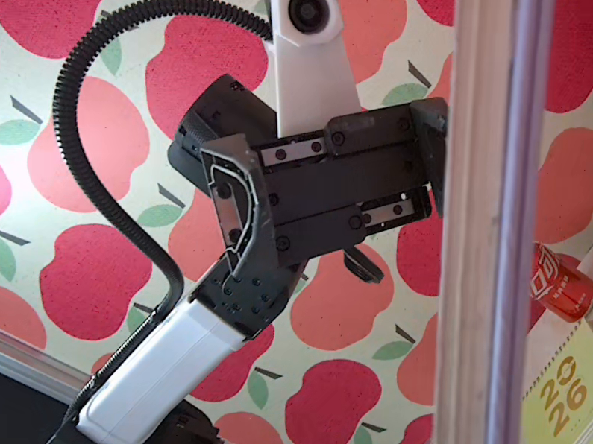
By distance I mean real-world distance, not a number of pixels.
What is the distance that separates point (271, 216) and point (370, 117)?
66 mm

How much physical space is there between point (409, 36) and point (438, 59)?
5.1cm

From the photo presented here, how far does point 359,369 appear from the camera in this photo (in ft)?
2.87

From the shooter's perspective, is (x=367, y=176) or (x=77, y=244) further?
(x=77, y=244)

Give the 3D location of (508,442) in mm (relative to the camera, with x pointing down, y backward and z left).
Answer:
(28, -62, -28)

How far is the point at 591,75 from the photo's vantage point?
0.66 m

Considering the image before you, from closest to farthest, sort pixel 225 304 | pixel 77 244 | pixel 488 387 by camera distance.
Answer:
pixel 488 387 → pixel 225 304 → pixel 77 244

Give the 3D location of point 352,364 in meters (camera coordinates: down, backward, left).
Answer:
(0.226, -0.874, -0.100)

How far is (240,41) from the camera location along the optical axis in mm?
738

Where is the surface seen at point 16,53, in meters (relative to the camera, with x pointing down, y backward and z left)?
(-0.207, -0.799, 0.340)

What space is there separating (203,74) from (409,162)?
0.56 meters

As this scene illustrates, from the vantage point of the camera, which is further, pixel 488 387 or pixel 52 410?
pixel 52 410

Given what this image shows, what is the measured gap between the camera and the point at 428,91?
71.3 centimetres

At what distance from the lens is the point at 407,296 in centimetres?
81.5

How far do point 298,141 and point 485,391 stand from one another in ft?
0.66

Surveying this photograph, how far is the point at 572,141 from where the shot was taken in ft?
2.27

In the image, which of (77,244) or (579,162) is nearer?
(579,162)

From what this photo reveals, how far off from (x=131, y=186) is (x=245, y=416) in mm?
398

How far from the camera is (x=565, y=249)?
74.3cm

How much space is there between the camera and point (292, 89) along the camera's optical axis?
254 millimetres

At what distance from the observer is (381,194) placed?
252mm

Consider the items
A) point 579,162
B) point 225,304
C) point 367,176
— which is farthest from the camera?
point 579,162

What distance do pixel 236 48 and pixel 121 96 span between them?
0.17 meters
